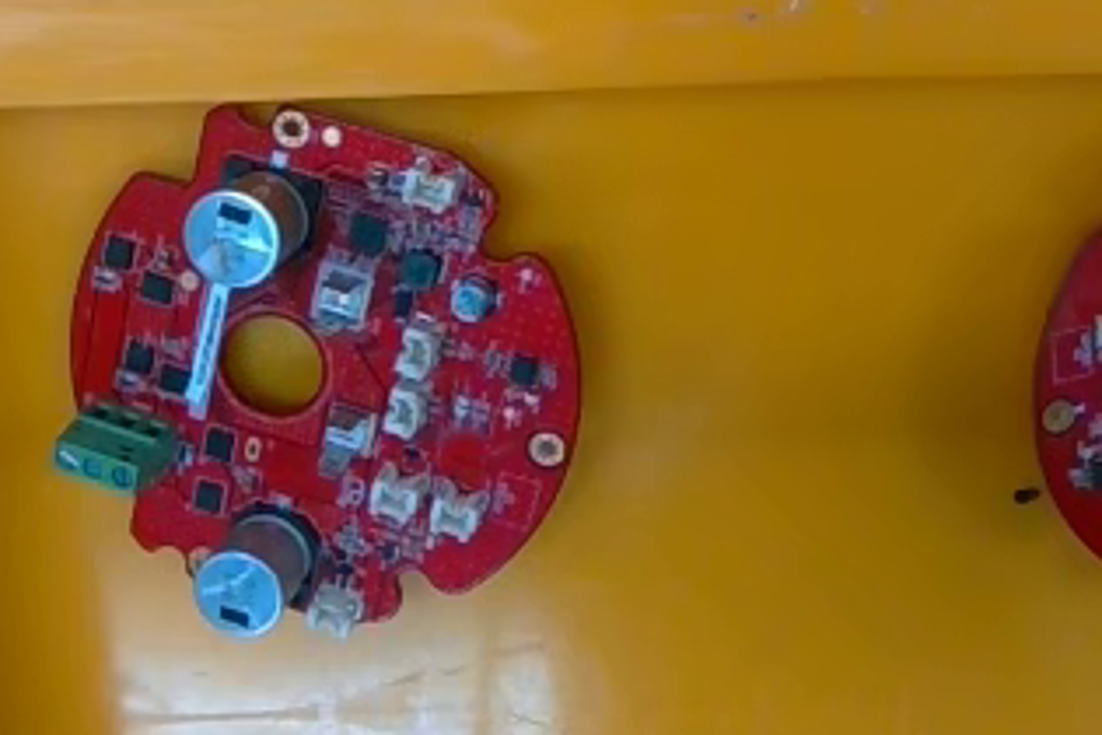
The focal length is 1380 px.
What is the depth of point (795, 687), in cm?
27.4
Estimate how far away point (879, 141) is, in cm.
24.0
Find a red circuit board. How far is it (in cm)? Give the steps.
Location: (138, 302)
Edges: (82, 281), (575, 440)
Apparent size = √((575 − 82)² + (440 − 281)²) = 518 px
Real size ≈ 9.1 cm
Depth = focal length × real size / apparent size = 1380 × 9.1 / 518 = 24.2 cm
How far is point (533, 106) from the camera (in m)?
0.24
